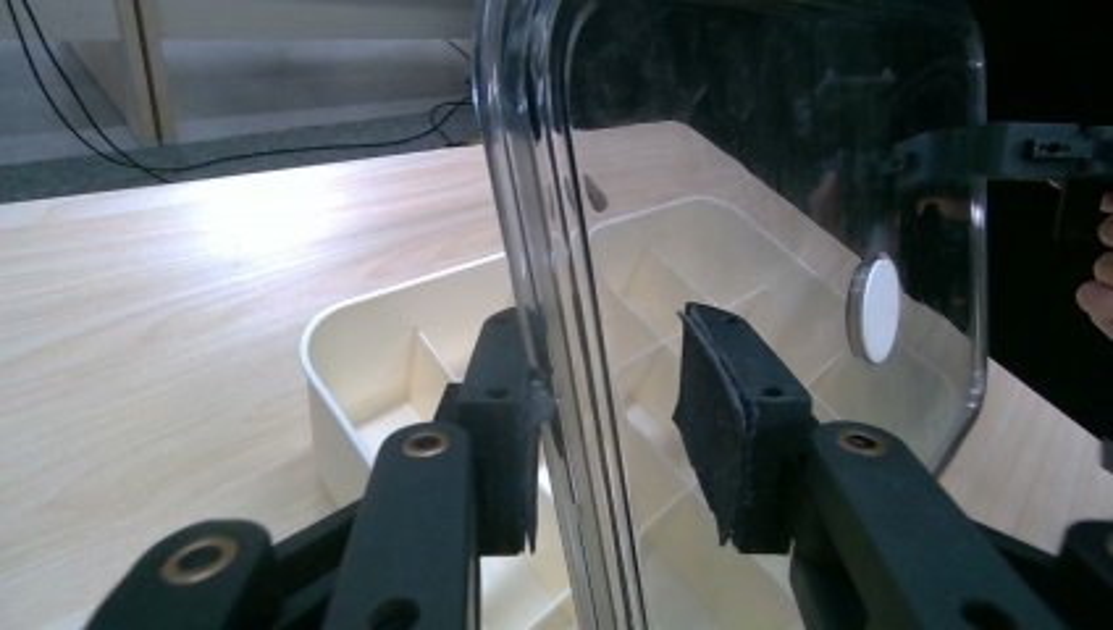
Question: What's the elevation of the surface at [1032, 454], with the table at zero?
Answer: Its height is 0 mm.

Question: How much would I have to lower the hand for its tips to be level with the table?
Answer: I'd estimate 169 mm.

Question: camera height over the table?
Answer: It's 247 mm up.

